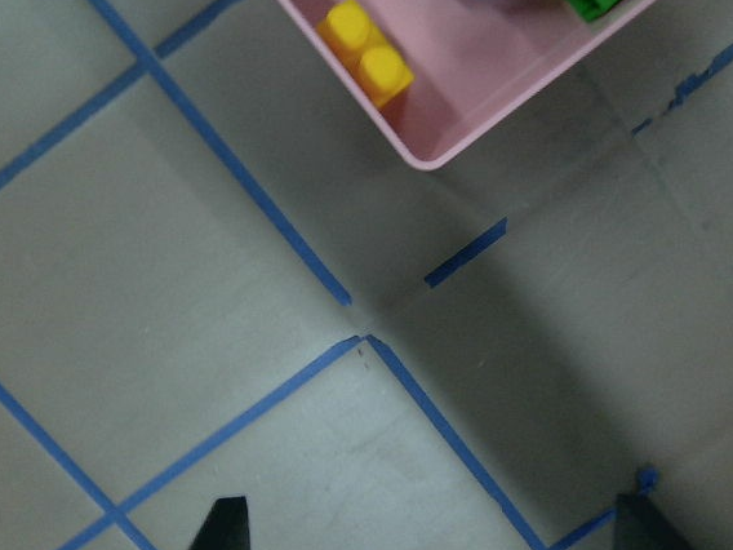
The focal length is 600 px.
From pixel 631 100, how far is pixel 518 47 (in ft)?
0.296

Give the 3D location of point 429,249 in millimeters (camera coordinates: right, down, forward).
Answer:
(46, -18, 434)

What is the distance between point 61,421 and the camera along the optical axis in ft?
1.469

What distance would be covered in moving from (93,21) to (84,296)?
187 millimetres

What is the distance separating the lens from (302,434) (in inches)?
17.82

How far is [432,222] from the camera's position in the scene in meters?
0.431

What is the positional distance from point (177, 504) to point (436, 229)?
287mm

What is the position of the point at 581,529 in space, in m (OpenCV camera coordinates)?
(0.172, 0.204, 0.468)

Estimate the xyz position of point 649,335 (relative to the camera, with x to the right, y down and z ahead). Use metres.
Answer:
(0.215, 0.046, 0.446)

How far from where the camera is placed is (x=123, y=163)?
422 mm

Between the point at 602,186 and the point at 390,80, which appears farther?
the point at 602,186

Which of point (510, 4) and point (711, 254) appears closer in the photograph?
point (510, 4)

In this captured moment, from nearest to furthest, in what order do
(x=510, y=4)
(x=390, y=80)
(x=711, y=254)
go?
(x=390, y=80)
(x=510, y=4)
(x=711, y=254)

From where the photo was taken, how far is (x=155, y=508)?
1.505ft

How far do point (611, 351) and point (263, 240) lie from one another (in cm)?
27.2

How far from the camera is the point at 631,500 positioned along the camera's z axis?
137 millimetres

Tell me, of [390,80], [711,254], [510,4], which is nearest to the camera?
[390,80]

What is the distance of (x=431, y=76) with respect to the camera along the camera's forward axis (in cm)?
41.4

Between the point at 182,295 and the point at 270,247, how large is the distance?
72 mm

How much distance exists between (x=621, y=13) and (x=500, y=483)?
337 millimetres

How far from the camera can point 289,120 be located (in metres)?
0.419

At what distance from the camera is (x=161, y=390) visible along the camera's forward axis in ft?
1.462
